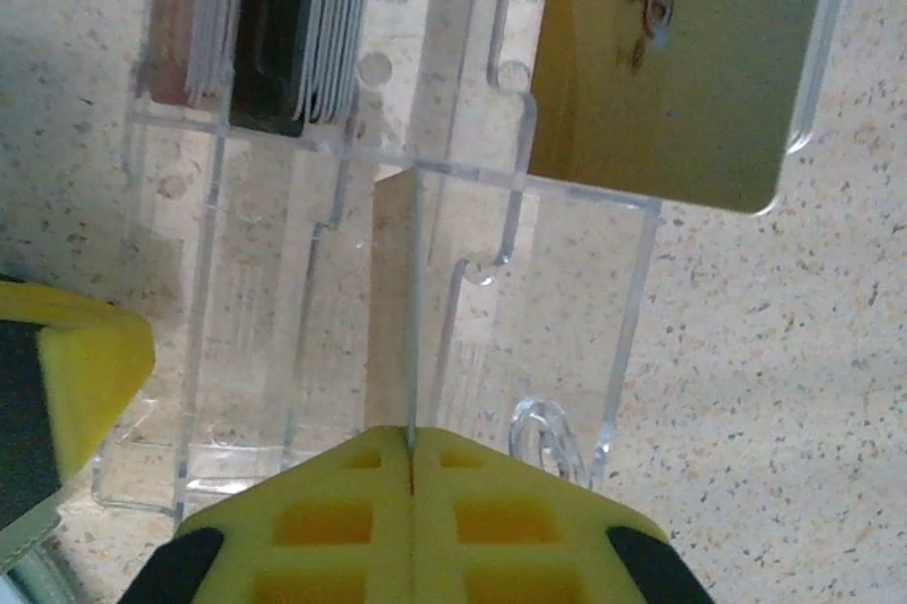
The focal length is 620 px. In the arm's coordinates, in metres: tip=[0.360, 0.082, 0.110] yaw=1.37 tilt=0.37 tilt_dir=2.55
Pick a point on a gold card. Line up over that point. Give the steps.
Gold card: pixel (686, 3)
Where the gripper would land: (363, 306)
Gap right in the image: about 0.038 m
Gap up in the image: about 0.066 m
Image right, in the arm's axes = (cos(yaw), sin(yaw)) = (cos(1.37), sin(1.37)) = (0.199, 0.980)
Image up, in the arm's axes = (-sin(yaw), cos(yaw)) = (-0.980, 0.199)
Move = gap right * image right + gap up * image up = 0.038 * (0.199, 0.980) + 0.066 * (-0.980, 0.199) = (-0.057, 0.050) m
Goal = tip + move = (0.360, 0.082) + (-0.057, 0.050) = (0.303, 0.132) m
Length of the move = sqrt((-0.057)^2 + 0.050^2) = 0.076 m
Lined up before the move (within 0.02 m)? 0.076 >= 0.02, so no
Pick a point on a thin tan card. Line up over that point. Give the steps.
Thin tan card: pixel (397, 304)
Where the gripper would land: (363, 306)
Gap right in the image: about 0.000 m
Gap up in the image: about 0.022 m
Image right, in the arm's axes = (cos(yaw), sin(yaw)) = (cos(1.37), sin(1.37)) = (0.199, 0.980)
Image up, in the arm's axes = (-sin(yaw), cos(yaw)) = (-0.980, 0.199)
Move = gap right * image right + gap up * image up = 0.000 * (0.199, 0.980) + 0.022 * (-0.980, 0.199) = (-0.022, 0.004) m
Goal = tip + move = (0.360, 0.082) + (-0.022, 0.004) = (0.338, 0.086) m
Length of the move = sqrt((-0.022)^2 + 0.004^2) = 0.022 m
Lined up before the move (within 0.02 m)? 0.022 >= 0.02, so no
